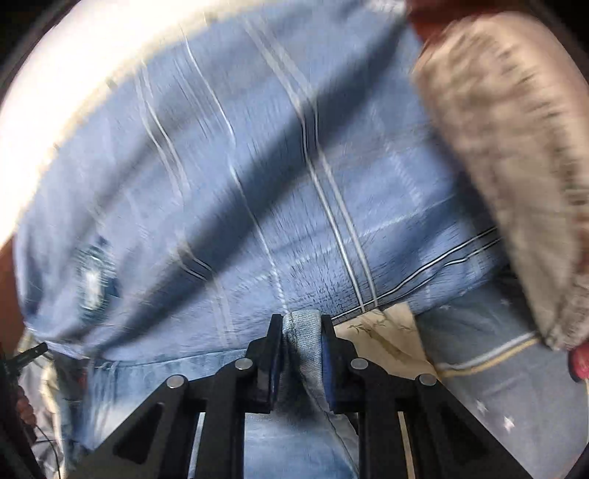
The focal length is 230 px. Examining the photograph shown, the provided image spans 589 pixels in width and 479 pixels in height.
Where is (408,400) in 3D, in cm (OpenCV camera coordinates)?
(3.8, 4.9, 6.2)

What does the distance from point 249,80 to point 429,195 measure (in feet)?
0.698

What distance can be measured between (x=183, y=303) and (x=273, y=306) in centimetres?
11.5

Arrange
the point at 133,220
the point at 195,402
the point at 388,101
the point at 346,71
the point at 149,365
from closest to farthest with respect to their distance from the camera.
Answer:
1. the point at 195,402
2. the point at 346,71
3. the point at 388,101
4. the point at 133,220
5. the point at 149,365

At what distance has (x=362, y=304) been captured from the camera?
0.701ft

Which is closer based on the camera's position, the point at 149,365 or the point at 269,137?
the point at 269,137

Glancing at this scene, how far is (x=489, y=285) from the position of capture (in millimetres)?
231

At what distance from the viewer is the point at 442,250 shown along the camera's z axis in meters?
0.208

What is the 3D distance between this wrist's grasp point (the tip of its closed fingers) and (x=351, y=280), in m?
0.094

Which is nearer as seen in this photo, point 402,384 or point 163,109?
point 402,384

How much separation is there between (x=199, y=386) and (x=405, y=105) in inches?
11.01

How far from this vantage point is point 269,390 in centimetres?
6.9

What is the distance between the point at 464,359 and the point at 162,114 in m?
0.427

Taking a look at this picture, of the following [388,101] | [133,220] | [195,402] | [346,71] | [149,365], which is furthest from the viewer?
[149,365]

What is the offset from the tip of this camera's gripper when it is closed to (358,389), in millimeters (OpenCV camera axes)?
(19, 9, -61)

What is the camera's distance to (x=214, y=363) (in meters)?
0.235

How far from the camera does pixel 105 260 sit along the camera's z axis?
238 millimetres

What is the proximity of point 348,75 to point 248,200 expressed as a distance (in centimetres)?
15.3

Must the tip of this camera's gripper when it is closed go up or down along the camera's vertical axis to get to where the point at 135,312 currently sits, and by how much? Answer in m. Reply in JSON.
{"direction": "down", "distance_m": 0.030}

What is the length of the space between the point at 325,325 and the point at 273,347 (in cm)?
3.0

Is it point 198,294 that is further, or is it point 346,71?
point 198,294

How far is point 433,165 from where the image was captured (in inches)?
7.30

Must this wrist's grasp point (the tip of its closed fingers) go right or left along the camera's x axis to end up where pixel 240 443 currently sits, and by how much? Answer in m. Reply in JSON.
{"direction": "left", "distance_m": 0.018}

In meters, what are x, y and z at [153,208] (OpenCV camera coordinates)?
(-0.170, -0.060, 0.220)

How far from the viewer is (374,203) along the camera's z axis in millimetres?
200

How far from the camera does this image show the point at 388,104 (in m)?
0.180

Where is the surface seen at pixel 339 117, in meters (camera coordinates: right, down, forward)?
(0.037, -0.131, 0.177)
